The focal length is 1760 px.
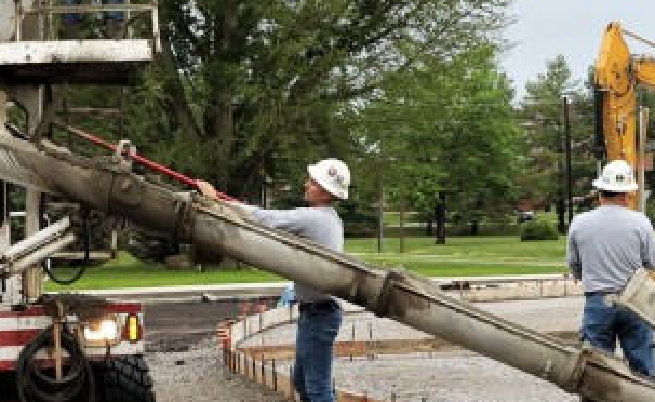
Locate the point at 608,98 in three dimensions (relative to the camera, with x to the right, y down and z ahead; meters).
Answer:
(4.46, -1.63, 27.95)

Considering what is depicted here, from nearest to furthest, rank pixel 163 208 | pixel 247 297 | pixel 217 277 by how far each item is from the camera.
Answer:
pixel 163 208
pixel 247 297
pixel 217 277

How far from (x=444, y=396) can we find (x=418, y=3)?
2712cm

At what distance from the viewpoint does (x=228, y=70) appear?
39054 mm

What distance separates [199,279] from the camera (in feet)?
118

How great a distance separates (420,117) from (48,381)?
105 ft

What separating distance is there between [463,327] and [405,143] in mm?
32713

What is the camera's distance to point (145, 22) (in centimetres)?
1086

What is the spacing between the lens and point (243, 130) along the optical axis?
4004cm

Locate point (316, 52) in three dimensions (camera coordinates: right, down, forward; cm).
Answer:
(-25, -339, 4020)

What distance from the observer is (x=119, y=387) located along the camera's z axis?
34.6 ft

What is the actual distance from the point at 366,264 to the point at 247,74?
96.6ft

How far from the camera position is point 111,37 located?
417 inches

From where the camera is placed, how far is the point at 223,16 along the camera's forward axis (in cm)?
3986

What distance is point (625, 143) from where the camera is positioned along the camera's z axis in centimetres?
2798

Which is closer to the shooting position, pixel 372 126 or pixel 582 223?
pixel 582 223

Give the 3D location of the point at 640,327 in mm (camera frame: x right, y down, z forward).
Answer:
(2009, 809, 11340)

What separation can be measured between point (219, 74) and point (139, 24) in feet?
94.2

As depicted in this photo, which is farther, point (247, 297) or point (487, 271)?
point (487, 271)

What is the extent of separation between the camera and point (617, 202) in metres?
11.8

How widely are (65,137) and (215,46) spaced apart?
29.5 metres

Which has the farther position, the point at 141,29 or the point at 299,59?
the point at 299,59

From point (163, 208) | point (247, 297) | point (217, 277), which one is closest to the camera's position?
point (163, 208)
